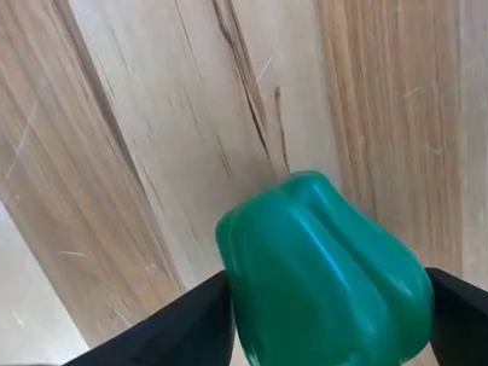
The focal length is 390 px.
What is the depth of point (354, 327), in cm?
8.2
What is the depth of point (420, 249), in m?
0.119
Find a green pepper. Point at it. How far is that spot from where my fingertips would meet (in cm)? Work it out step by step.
Where the fingertips would meet: pixel (336, 286), depth: about 10.9 cm
Green pepper: pixel (331, 288), depth: about 8.3 cm
Ahead = object depth - fingertip depth = 8.3 - 10.9 = -2.6 cm
Right of the fingertips: about -0.3 cm
Down from the fingertips: about -0.4 cm
Straight-line distance = sqrt(ahead^2 + right^2 + down^2) = sqrt((-2.6)^2 + (-0.3)^2 + (-0.4)^2) = 2.6 cm
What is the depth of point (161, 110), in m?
0.102
